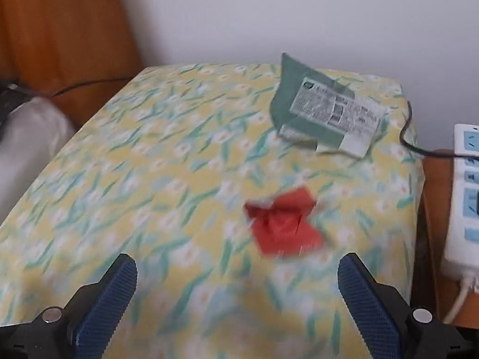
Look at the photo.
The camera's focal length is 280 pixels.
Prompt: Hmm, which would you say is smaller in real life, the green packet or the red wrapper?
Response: The red wrapper

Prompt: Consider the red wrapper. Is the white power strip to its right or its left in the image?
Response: Right

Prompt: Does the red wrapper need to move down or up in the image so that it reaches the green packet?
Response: Up

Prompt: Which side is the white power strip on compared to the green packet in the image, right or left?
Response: Right

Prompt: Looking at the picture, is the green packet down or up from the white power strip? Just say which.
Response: Up

